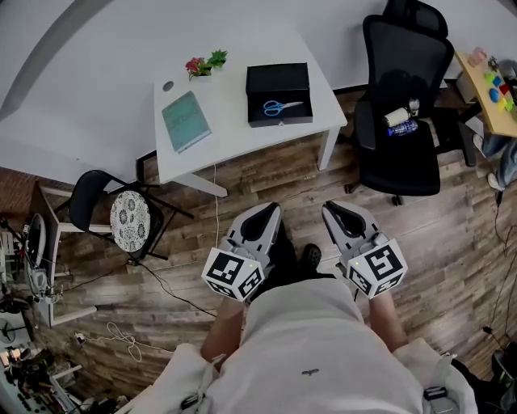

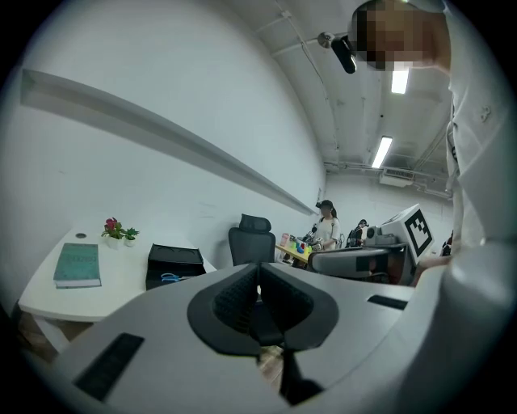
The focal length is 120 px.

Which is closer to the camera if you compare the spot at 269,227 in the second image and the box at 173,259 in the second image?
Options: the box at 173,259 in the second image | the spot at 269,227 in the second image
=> the box at 173,259 in the second image
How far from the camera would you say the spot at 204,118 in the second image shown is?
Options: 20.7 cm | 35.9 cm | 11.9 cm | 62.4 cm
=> 62.4 cm
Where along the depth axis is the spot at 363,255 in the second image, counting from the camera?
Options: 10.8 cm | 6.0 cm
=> 10.8 cm
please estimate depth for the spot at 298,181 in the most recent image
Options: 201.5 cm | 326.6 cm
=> 201.5 cm
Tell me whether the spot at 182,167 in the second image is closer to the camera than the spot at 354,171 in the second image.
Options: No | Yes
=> Yes
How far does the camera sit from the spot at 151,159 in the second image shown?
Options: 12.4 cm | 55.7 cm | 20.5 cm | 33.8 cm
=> 55.7 cm
